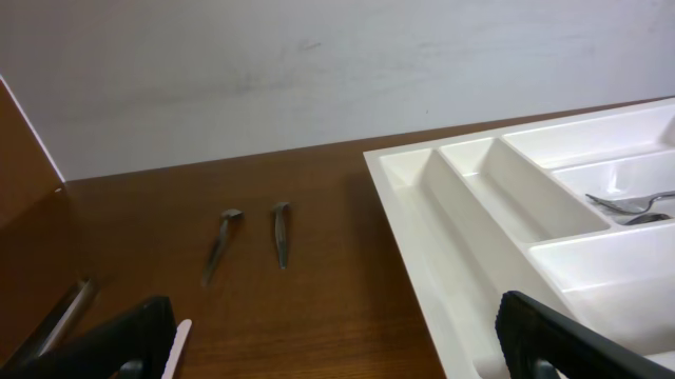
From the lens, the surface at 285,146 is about 636 millimeters away.
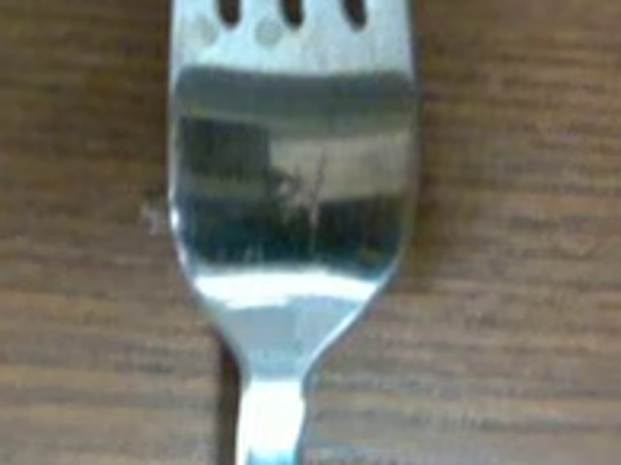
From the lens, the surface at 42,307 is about 122 millimeters away.
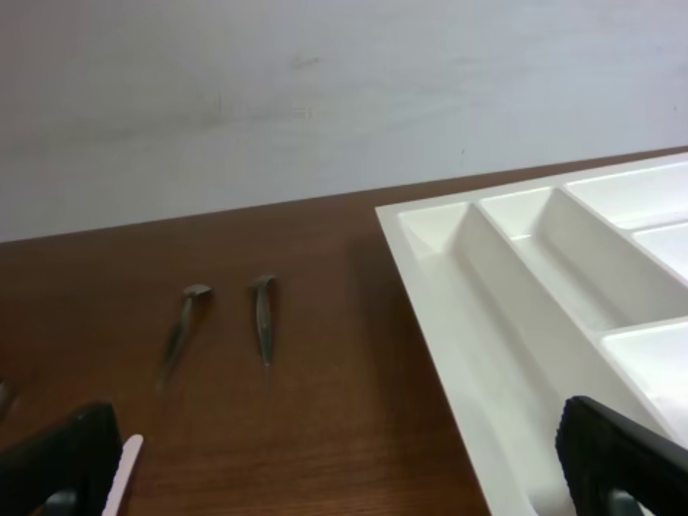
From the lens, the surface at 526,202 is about 448 millimeters away.
